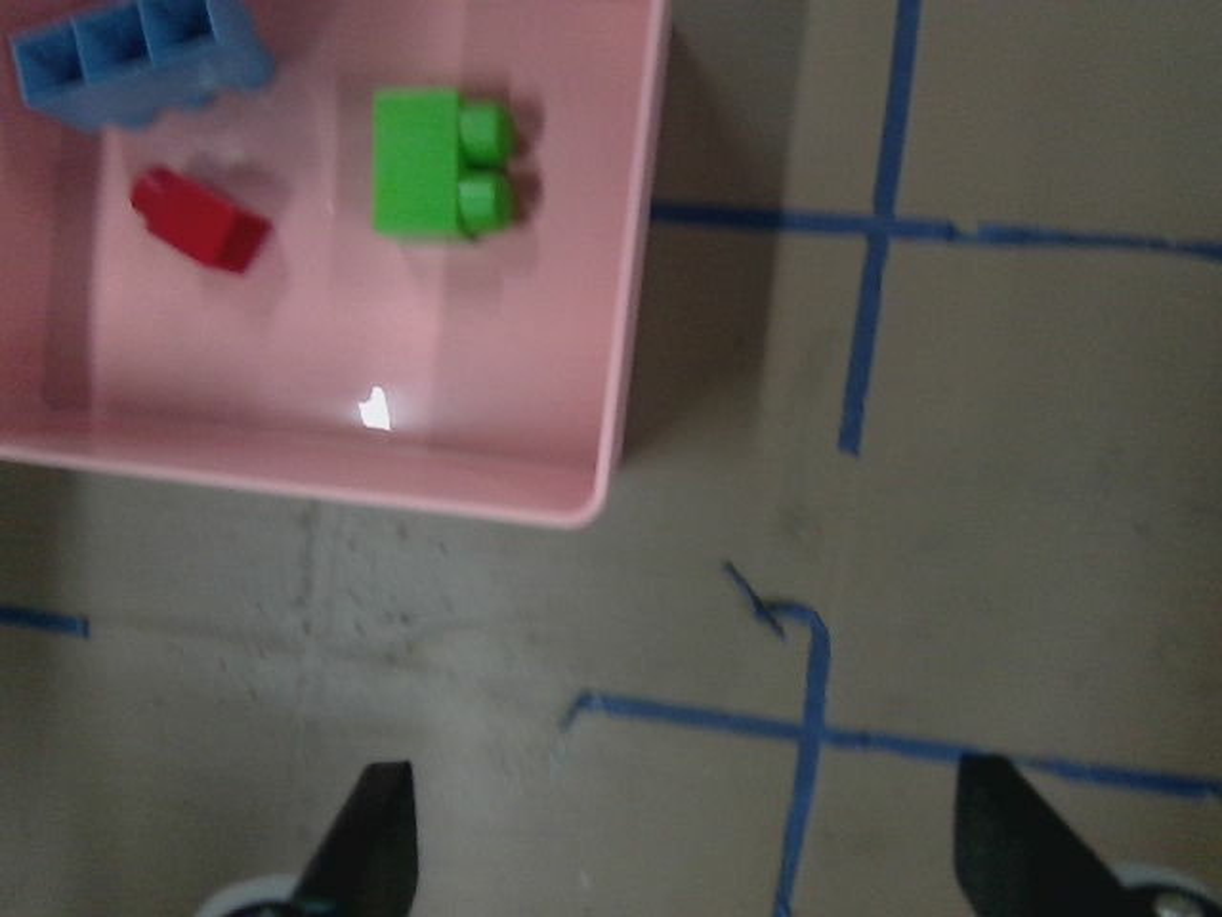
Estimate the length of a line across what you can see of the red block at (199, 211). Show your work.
Actual size ≈ 3.1 cm
Edge pixels: (179, 249), (211, 190)
Size in the image = √((211 - 179)² + (249 - 190)²) = 67 px
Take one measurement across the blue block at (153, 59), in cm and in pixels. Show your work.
Actual size ≈ 10.2 cm
Edge pixels: (21, 90), (255, 37)
Size in the image = √((255 - 21)² + (90 - 37)²) = 240 px
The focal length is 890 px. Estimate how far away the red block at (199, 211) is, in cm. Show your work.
Distance = focal length · actual size / size in the image = 890 · 3.1 / 67 = 41.2 cm
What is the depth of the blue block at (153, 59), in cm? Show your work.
Distance = focal length · actual size / size in the image = 890 · 10.2 / 240 = 37.8 cm
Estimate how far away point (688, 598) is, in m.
0.421
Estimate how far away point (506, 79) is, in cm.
41.3
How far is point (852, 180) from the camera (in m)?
0.399
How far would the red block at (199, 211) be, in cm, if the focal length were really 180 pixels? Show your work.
Distance = focal length · actual size / size in the image = 180 · 3.1 / 67 = 8.3 cm
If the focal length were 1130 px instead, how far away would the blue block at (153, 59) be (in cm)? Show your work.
Distance = focal length · actual size / size in the image = 1130 · 10.2 / 240 = 48.0 cm
